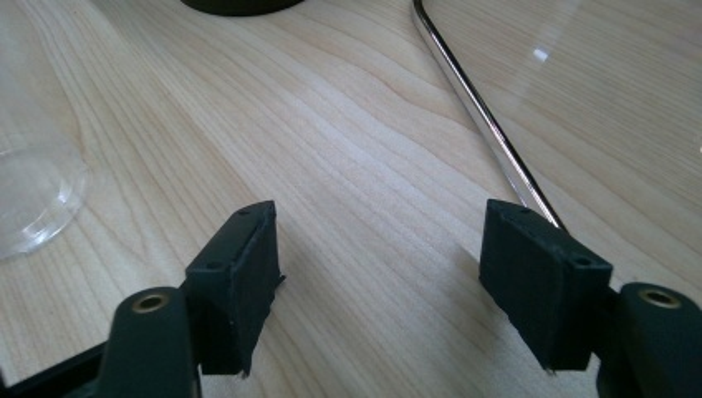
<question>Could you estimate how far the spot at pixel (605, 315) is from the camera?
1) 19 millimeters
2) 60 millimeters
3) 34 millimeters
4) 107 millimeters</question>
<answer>2) 60 millimeters</answer>
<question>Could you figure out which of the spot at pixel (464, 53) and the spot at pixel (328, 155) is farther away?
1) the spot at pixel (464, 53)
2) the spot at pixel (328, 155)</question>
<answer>1) the spot at pixel (464, 53)</answer>
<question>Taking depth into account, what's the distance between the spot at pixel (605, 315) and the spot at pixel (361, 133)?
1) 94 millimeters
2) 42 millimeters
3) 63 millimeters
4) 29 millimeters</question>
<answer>1) 94 millimeters</answer>
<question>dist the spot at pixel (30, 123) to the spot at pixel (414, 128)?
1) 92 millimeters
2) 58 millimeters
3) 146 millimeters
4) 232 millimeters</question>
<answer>3) 146 millimeters</answer>
